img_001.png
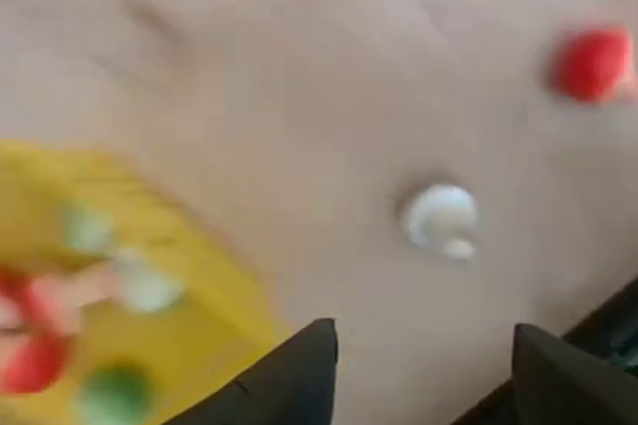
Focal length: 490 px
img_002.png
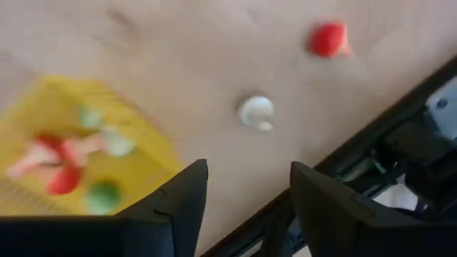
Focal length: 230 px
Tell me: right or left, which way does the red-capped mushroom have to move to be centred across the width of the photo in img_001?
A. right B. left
B
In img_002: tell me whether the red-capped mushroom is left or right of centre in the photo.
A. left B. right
B
